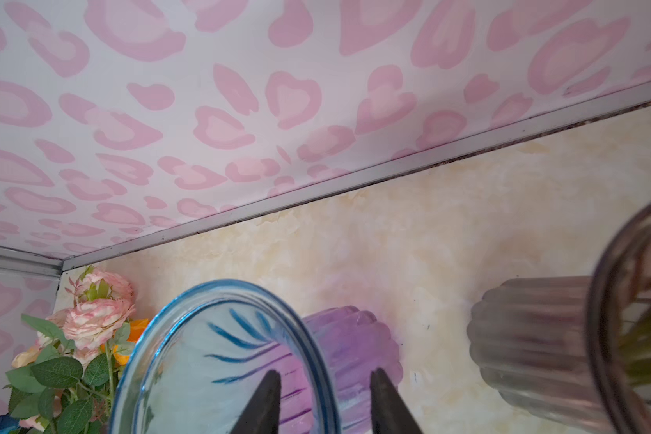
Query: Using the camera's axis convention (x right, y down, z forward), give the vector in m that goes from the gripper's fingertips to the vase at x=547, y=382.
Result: 0.125, 0.025, 0.049
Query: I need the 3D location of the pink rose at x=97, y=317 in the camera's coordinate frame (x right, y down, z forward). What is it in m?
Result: -0.278, 0.095, 0.322
